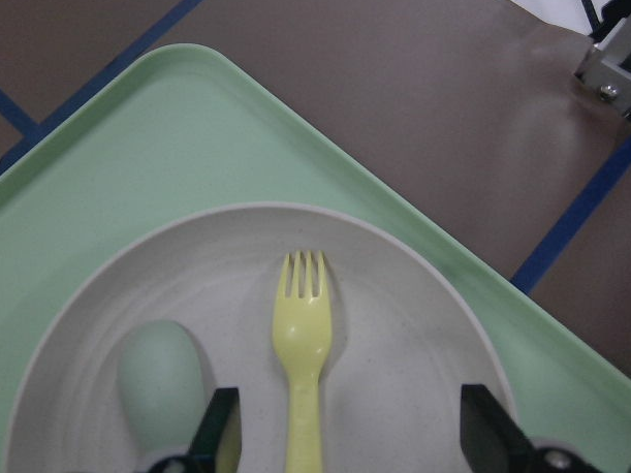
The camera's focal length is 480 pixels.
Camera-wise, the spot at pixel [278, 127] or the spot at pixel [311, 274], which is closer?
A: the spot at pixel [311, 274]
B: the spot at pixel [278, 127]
A
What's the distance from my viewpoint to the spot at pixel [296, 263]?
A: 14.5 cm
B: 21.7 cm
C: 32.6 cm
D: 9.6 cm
B
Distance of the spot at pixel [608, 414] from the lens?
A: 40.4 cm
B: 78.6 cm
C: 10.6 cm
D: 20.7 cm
D
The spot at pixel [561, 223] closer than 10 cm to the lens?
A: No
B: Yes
A
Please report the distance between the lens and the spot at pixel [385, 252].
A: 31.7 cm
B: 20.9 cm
B
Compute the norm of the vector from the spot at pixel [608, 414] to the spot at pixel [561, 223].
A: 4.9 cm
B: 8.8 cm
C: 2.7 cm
B
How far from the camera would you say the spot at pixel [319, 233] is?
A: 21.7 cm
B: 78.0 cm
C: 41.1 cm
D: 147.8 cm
A
